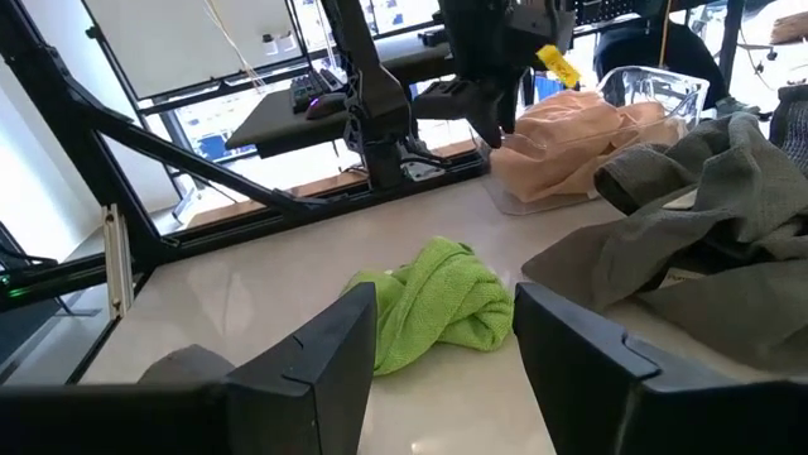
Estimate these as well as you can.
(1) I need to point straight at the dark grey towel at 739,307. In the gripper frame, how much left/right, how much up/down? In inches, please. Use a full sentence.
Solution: The alignment correction needed for the dark grey towel at 739,307 in gripper coordinates is 8.1in right and 3.5in down.
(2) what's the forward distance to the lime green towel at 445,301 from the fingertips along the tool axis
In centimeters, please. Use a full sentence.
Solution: Looking down the gripper's axis, the fingertips are behind the lime green towel at 445,301 by 19.4cm.
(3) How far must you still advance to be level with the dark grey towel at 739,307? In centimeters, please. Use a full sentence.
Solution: The approach depth from the fingertips to the dark grey towel at 739,307 is about 13.7cm.
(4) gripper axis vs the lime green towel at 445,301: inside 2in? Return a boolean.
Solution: false
